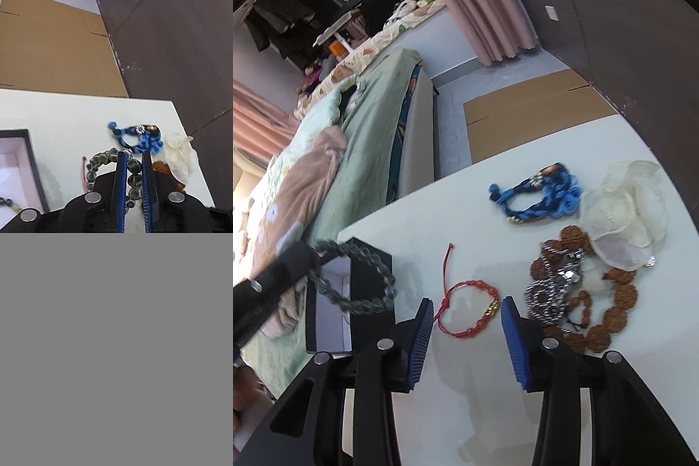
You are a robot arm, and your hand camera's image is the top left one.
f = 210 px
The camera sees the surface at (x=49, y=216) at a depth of 7 centimeters.
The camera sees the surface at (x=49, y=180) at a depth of 21 centimeters.
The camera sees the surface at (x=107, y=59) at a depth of 112 centimeters.
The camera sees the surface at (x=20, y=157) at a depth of 18 centimeters.
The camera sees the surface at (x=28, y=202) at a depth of 18 centimeters.
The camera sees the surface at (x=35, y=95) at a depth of 25 centimeters.
